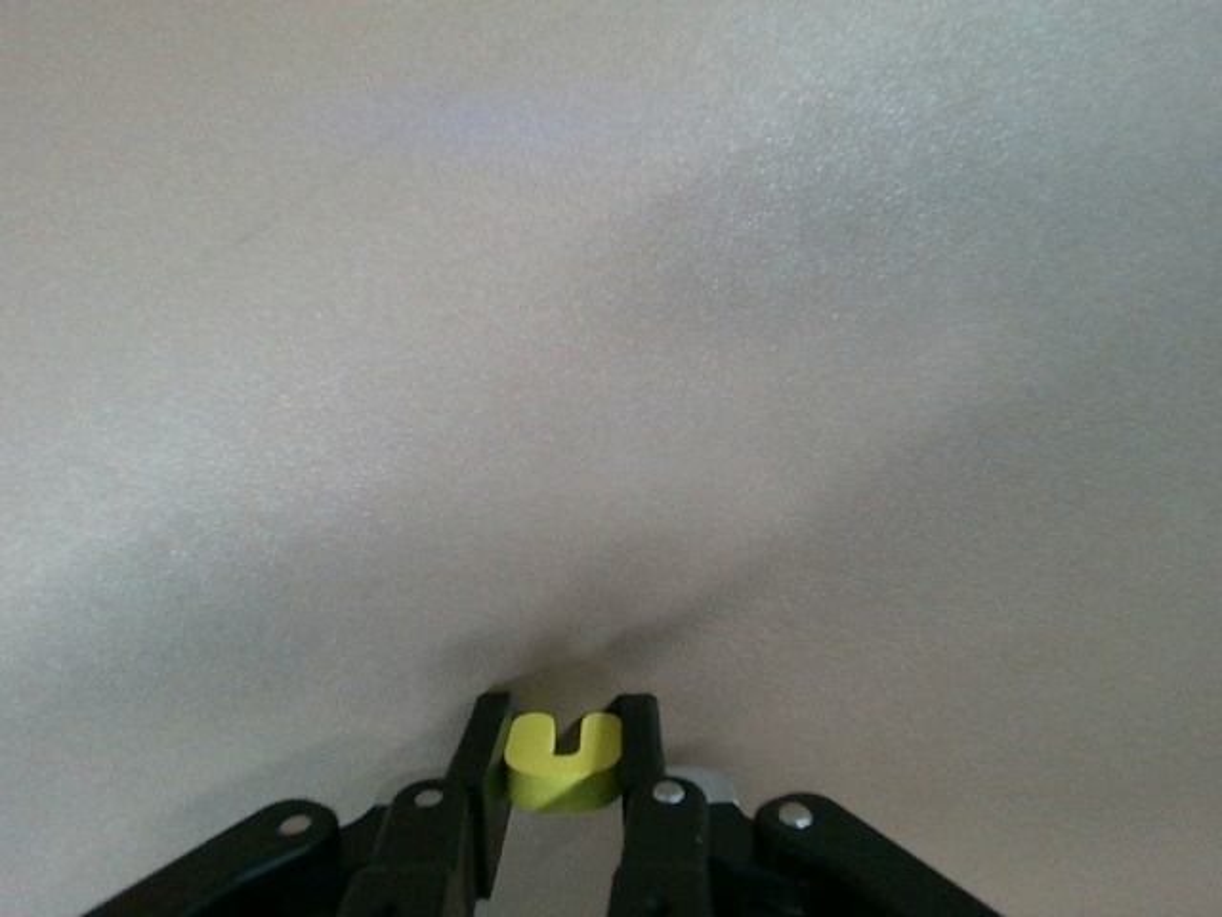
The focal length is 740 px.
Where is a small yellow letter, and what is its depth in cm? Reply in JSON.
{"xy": [560, 761], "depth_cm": 13.7}
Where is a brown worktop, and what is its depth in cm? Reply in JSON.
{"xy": [611, 287], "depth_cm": 14.9}
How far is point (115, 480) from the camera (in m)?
0.156
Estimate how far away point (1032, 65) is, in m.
0.142
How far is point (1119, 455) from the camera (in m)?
0.151
